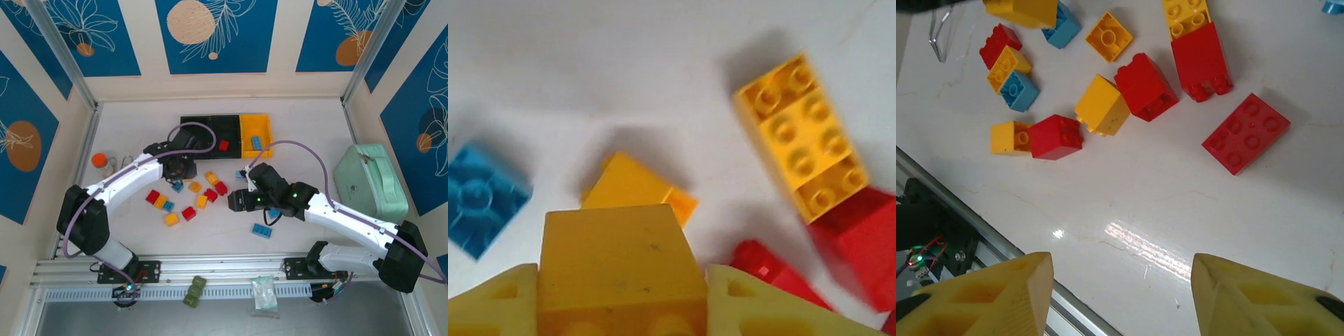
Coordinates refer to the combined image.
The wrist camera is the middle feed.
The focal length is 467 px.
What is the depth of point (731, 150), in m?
0.204
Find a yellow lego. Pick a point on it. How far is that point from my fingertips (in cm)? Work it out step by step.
Where the fingertips would meet: pixel (624, 295), depth ≈ 9.4 cm
Yellow lego: pixel (616, 253), depth ≈ 8.9 cm
Forward = object depth - fingertip depth = 8.9 - 9.4 = -0.5 cm
Right of the fingertips ≈ -0.2 cm
Down from the fingertips ≈ -1.0 cm
Distance = √(forward² + right² + down²) = √((-0.5)² + (-0.2)² + (-1.0)²) = 1.1 cm
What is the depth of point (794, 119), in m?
0.186
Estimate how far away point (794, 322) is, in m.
0.070
